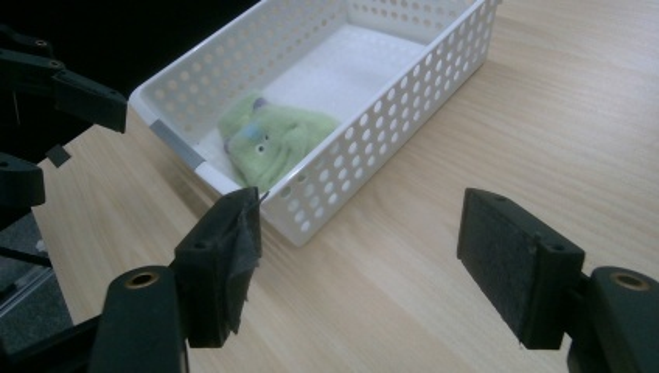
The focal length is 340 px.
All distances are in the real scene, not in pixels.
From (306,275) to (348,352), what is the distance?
62mm

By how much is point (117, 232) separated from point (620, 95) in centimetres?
46.5

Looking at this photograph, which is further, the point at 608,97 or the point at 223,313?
the point at 608,97

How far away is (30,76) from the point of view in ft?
0.640

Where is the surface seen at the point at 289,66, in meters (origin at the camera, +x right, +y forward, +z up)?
(-0.047, 0.410, 0.146)

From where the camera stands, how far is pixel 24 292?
112.6 cm

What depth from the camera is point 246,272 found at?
7.9 cm

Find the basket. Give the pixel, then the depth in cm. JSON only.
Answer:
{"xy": [373, 140], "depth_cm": 25.9}

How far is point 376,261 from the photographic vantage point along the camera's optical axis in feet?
0.811

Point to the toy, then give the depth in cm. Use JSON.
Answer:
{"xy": [274, 137], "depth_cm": 27.5}

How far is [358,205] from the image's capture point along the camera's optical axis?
0.278 m

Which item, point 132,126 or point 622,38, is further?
point 132,126

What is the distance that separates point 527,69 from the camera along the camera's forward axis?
31.8 cm

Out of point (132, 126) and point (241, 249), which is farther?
point (132, 126)

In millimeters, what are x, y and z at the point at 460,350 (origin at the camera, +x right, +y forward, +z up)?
(80, 202, -99)

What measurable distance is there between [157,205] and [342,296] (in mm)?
212

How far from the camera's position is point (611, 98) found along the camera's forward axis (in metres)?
0.276

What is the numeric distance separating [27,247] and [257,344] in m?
1.445

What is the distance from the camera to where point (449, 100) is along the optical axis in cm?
32.0
